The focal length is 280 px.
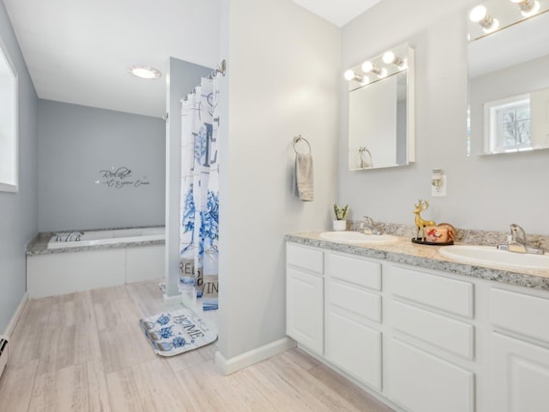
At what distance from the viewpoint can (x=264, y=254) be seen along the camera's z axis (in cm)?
183

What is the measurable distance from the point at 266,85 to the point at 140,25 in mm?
1363

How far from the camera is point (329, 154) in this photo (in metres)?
2.19

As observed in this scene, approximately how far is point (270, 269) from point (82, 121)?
416 centimetres

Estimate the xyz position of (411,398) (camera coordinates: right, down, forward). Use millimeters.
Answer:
(604, 845, 1220)

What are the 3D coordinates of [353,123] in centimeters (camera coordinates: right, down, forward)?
(60, -62, 211)

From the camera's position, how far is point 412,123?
1.75m

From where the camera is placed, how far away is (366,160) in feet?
6.62

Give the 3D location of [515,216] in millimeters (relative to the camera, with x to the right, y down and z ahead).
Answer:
(1190, 52, 1360)

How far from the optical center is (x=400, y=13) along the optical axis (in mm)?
1845

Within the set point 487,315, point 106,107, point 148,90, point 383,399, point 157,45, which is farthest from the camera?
point 106,107

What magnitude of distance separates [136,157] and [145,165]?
0.18 meters

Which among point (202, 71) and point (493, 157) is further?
point (202, 71)

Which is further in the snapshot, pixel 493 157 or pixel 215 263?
pixel 215 263

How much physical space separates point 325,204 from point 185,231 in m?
1.35

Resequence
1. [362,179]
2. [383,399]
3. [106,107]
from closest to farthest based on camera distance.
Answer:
[383,399] → [362,179] → [106,107]

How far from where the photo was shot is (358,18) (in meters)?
2.12

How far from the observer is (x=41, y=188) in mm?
4015

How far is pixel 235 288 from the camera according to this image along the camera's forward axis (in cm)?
172

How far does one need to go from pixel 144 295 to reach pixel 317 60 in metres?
2.86

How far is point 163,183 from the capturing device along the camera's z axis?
498 cm

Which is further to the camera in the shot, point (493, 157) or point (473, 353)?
point (493, 157)

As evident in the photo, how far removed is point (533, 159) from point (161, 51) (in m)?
2.99
